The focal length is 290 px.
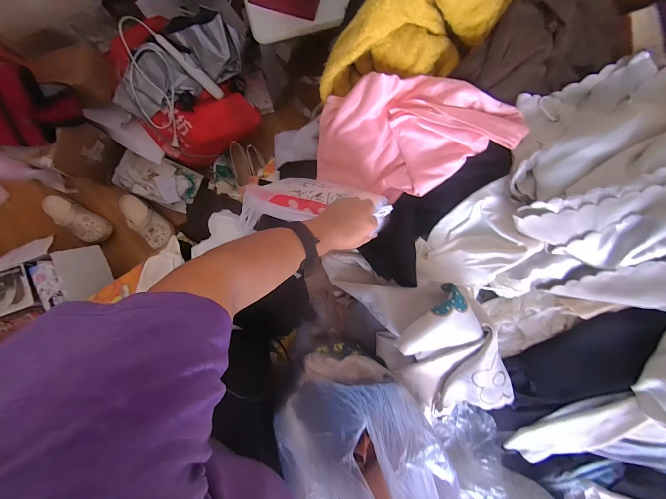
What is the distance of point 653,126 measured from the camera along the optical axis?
42.8 cm

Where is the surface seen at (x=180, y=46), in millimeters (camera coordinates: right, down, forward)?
(-480, -642, 906)

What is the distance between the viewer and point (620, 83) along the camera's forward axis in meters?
0.458

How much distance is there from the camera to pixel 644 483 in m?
0.513

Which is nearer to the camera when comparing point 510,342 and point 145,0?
point 510,342

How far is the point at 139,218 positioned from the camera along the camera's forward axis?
104.3 centimetres

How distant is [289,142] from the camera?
2.263ft

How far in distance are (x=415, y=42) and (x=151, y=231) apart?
101.9cm

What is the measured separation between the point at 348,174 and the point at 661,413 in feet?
2.204

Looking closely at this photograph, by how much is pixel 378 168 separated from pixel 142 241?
91.2 centimetres

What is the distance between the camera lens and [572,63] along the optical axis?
0.474m

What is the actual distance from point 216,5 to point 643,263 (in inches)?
56.37

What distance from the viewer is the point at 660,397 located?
18.17 inches

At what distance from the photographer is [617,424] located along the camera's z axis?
506 millimetres

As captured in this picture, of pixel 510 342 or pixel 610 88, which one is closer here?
pixel 610 88

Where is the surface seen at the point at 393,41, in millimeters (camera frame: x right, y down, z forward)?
(106, -363, 502)

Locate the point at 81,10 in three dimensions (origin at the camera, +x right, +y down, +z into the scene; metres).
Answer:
(-0.803, -0.764, 0.918)

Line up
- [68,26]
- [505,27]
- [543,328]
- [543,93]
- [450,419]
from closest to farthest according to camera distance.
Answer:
[505,27] < [543,93] < [543,328] < [450,419] < [68,26]

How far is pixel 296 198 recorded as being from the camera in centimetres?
51.7

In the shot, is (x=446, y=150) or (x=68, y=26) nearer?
(x=446, y=150)

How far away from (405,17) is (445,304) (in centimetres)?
48.6

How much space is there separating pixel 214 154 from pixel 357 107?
0.720m

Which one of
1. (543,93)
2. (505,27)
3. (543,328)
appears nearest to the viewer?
(505,27)
